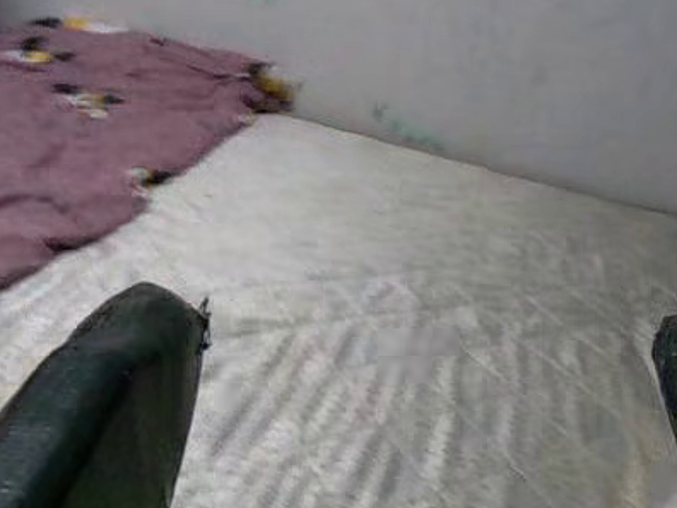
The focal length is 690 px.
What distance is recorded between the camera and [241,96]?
1.48 meters

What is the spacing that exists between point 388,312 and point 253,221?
28.2 cm

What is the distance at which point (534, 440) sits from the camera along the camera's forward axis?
0.72m

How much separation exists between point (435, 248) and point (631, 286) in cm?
32.2

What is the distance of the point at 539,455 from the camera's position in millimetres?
704

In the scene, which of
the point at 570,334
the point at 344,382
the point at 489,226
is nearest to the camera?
the point at 344,382

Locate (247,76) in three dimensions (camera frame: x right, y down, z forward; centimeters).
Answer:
(-19.2, -37.2, 150.4)

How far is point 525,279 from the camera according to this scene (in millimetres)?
1050

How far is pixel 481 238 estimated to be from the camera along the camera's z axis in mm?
1156

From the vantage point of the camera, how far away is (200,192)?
3.690 ft

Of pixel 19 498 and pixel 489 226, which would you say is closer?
pixel 19 498

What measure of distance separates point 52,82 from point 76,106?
0.369 ft

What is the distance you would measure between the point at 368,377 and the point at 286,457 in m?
0.16

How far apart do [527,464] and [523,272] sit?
1.410 feet

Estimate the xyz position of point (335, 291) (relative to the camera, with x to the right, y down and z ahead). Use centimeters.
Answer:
(-0.3, 5.2, 92.7)

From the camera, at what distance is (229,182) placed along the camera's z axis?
1178 mm

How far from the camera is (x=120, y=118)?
1284 millimetres

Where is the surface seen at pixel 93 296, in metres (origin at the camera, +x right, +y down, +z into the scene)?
(-0.288, 0.052, 0.831)

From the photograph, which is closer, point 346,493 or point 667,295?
point 346,493

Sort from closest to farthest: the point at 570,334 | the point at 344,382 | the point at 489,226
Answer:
the point at 344,382, the point at 570,334, the point at 489,226

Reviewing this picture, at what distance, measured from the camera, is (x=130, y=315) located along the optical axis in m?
0.09

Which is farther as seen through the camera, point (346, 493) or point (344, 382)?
point (344, 382)

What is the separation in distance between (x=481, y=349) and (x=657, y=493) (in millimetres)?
263
